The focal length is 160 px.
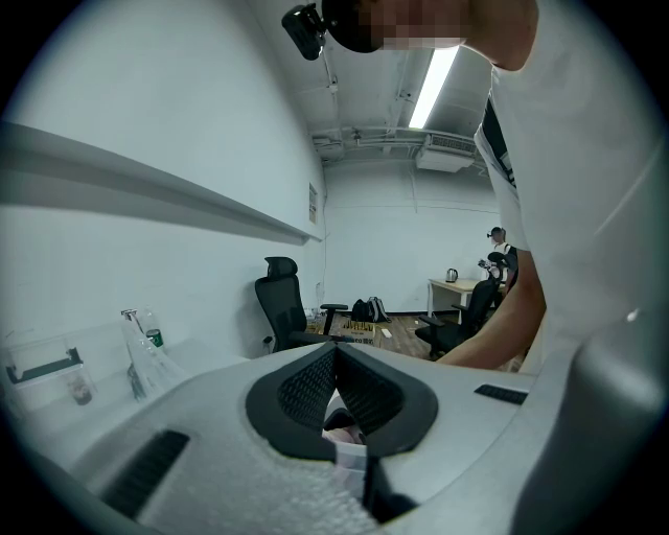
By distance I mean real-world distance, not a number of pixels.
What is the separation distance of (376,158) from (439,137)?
995 mm

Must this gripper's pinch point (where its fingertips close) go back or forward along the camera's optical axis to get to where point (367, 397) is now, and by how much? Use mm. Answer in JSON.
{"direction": "back", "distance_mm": 36}

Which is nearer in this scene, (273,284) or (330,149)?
(273,284)

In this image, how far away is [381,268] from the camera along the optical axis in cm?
245.3

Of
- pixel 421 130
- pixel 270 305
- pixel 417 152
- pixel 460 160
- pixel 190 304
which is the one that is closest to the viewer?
pixel 190 304

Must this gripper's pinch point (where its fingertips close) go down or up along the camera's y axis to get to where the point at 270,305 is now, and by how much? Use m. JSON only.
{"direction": "down", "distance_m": 0.202}

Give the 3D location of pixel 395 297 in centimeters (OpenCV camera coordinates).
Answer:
(106.5, 49.2, 246.0)

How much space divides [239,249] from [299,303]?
2.181ft

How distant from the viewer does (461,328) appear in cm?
94.6

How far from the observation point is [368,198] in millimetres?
2372

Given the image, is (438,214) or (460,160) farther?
(438,214)

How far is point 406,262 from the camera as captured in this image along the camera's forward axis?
2376mm

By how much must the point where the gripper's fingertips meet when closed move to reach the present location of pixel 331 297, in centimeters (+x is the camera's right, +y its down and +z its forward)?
(1.5, 45.2, 251.9)

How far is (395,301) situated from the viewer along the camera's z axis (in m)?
2.467

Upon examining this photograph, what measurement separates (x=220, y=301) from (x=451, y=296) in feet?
9.924

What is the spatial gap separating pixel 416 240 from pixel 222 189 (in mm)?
2524

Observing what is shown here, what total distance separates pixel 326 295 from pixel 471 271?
2.544 metres

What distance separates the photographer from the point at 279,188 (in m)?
1.183

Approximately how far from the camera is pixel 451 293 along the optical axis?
2237mm

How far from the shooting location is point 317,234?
2163 millimetres

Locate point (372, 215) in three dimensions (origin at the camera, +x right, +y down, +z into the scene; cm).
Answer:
(66.5, -81.5, 239.0)

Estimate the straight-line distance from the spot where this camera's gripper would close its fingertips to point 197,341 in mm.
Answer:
860

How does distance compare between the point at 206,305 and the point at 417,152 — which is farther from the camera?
the point at 417,152

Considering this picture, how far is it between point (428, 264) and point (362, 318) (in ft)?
4.474

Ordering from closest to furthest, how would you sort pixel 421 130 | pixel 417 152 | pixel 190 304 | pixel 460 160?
pixel 190 304 < pixel 421 130 < pixel 460 160 < pixel 417 152

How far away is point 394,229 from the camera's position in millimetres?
2356

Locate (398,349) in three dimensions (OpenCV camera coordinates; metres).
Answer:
(0.786, 0.949, 1.624)
